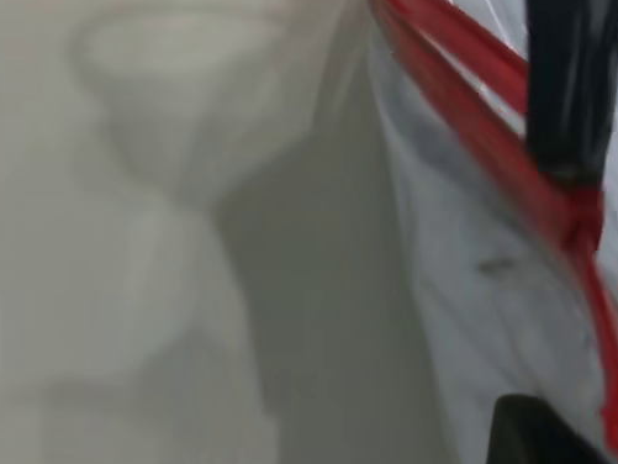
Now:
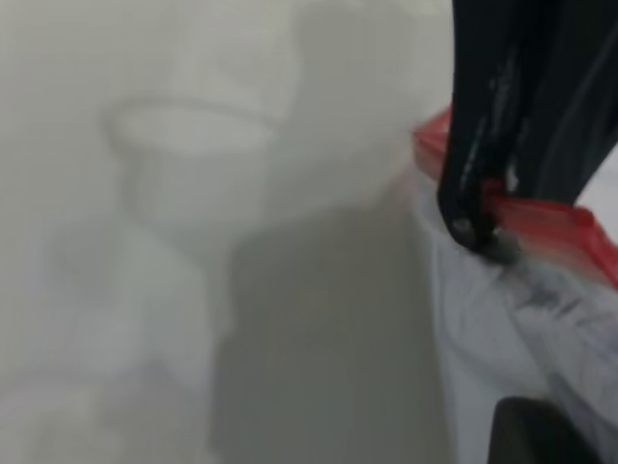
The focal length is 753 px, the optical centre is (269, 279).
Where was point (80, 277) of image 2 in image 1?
[11, 205]
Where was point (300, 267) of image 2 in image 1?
[293, 156]
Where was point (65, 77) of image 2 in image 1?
out of view
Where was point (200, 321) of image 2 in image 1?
[172, 243]
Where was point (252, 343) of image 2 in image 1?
[241, 263]
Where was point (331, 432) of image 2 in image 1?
[352, 362]
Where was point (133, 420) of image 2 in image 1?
[99, 381]
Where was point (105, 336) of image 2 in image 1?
[51, 278]
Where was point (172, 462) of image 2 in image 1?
[153, 428]
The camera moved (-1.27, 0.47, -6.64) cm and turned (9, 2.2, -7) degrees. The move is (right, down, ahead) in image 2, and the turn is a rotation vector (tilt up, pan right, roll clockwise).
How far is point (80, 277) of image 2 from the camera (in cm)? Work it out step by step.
In image 1: (11, 205)
Lens distortion: small
Corrected for the turn = (11, 205) rotated by (-9, -2.2, 7) degrees = (-16, 290)
Disparity in x = -16 - 80 = -96 px
Pixels from centre = -16 - 269 = -285 px
Depth = (focal length · move right - pixels from centre · move ahead) / disparity = (753 · (-1.27) - (-285) · (-6.64)) / (-96) = (-956.31 - 1892.4) / (-96) = -2848.71 / (-96) = 29.7 cm
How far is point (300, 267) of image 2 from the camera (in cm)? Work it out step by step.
In image 1: (293, 156)
Lens distortion: small
Corrected for the turn = (293, 156) rotated by (-9, -2.2, 7) degrees = (271, 277)
Disparity in x = 271 - 300 = -29 px
Pixels from centre = 271 - 269 = 2 px
Depth = (focal length · move right - pixels from centre · move ahead) / disparity = (753 · (-1.27) - 2 · (-6.64)) / (-29) = (-956.31 - (-13.28)) / (-29) = -943.03 / (-29) = 32.5 cm
